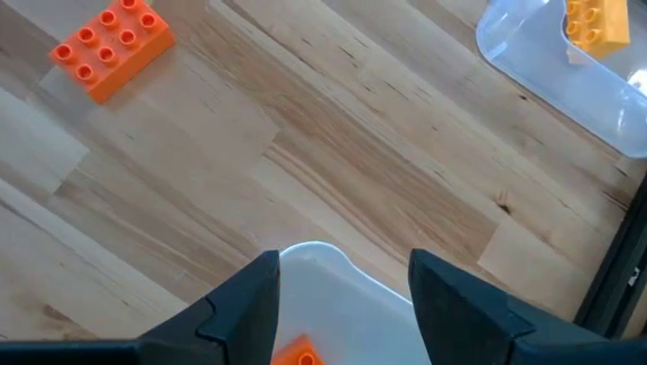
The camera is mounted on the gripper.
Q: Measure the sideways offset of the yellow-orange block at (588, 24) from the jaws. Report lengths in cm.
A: 19.2 centimeters to the right, more or less.
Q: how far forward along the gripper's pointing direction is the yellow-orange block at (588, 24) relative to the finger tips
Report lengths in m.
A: I'd say 0.202 meters.
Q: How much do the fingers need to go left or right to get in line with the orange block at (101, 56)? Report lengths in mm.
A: Probably 136 millimeters to the left.
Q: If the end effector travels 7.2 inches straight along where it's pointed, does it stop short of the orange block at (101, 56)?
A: No.
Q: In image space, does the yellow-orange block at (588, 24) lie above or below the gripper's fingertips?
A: The yellow-orange block at (588, 24) appears above the gripper's fingertips in the shot.
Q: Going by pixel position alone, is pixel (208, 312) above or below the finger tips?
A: In the photo, pixel (208, 312) is below the finger tips.
